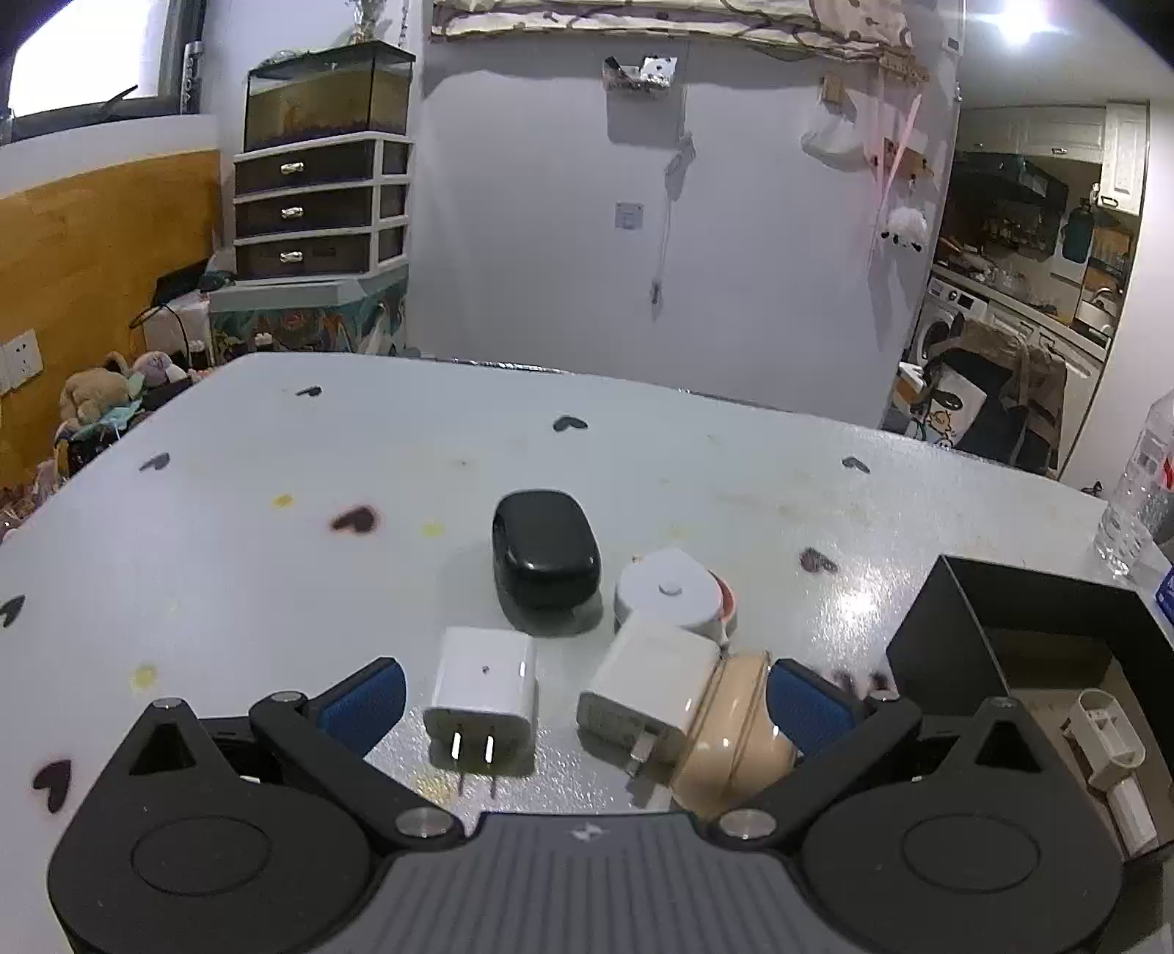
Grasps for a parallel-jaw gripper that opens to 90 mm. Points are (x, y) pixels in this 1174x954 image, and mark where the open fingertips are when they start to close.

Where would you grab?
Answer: [[415, 699], [558, 712]]

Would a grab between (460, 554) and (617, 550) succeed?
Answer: Yes

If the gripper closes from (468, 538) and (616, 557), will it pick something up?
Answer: Yes

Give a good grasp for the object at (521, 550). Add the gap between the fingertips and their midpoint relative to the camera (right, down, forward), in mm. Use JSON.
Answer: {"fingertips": [[473, 567], [607, 560]], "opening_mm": 72, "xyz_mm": [-23, 15, 288]}

